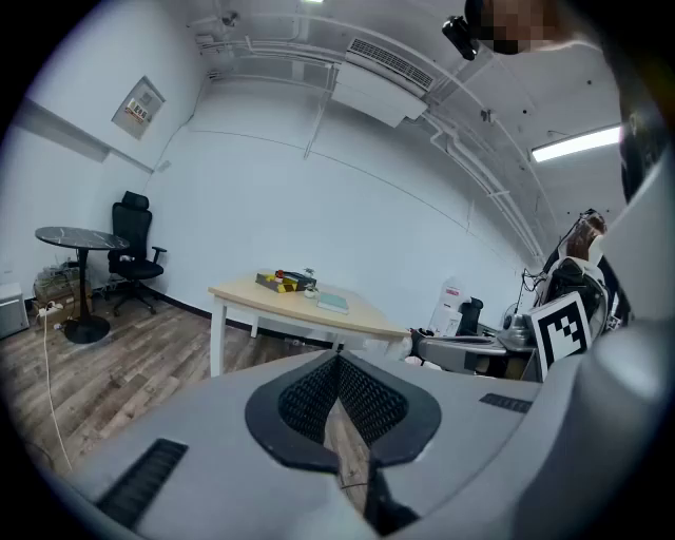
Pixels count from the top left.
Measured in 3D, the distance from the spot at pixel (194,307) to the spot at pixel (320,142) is 243 cm.
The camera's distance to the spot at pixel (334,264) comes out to 176 cm.
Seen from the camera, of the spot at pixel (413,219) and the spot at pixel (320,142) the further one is the spot at pixel (413,219).
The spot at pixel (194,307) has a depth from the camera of 146 cm.
